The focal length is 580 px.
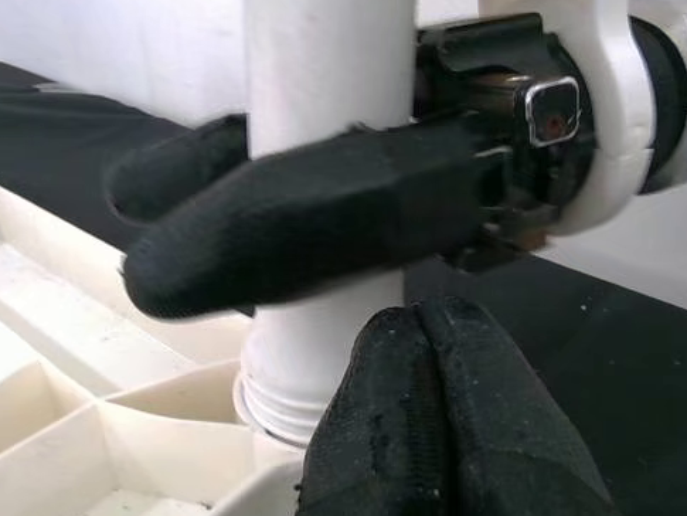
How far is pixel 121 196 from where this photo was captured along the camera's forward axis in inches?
5.32

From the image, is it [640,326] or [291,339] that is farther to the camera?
[640,326]

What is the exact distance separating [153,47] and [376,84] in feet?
1.871

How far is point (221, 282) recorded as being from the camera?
87 mm

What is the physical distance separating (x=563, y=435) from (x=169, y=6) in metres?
0.604

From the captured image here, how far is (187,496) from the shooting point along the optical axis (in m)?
0.164

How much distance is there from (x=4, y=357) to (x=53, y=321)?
0.114ft

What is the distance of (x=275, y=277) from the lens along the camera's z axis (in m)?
0.088

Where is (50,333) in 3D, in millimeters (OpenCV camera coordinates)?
(-120, 31, 243)

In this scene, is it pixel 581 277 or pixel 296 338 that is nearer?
pixel 296 338

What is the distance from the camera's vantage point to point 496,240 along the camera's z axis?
0.375 feet

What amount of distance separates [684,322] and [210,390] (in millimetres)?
267

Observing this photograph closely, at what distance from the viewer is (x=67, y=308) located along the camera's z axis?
0.260 metres

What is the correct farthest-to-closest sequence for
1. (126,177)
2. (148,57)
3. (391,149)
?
(148,57), (126,177), (391,149)

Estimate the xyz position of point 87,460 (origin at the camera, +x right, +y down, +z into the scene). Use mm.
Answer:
(-71, 56, 164)

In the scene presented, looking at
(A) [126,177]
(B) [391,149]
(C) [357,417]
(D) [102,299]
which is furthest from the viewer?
(D) [102,299]

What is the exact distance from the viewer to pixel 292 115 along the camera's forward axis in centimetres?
11.0

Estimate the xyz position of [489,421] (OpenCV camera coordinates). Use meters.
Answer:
(0.016, 0.018, 0.061)

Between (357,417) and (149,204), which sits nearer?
(357,417)

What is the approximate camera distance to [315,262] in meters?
0.089

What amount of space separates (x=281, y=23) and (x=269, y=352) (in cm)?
7.8

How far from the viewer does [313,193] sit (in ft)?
0.286

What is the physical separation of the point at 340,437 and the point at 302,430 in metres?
0.087
